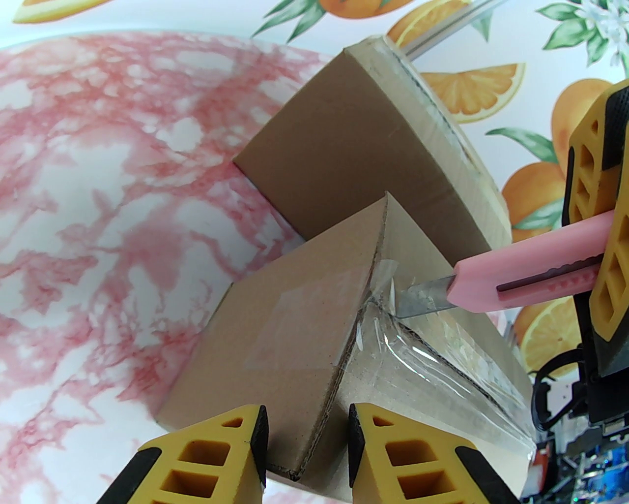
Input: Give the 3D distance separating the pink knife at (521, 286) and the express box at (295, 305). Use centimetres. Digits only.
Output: 10
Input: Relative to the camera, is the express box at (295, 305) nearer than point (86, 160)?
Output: Yes
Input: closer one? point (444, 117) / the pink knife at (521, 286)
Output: pink knife at (521, 286)
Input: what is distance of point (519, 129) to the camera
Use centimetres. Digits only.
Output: 59
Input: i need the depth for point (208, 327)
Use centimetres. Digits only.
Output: 24
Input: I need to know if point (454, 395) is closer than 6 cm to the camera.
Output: No
